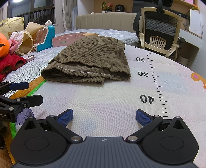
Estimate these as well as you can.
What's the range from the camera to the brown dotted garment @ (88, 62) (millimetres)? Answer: Roughly 232 mm.
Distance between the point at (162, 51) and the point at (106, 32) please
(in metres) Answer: 0.680 m
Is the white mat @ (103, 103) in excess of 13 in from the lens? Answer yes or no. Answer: No.
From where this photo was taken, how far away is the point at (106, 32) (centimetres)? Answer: Looks like 102.1 cm.
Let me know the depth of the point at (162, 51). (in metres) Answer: I'd estimate 0.855 m.
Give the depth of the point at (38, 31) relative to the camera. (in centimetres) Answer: Roughly 49.4 cm from the viewpoint.
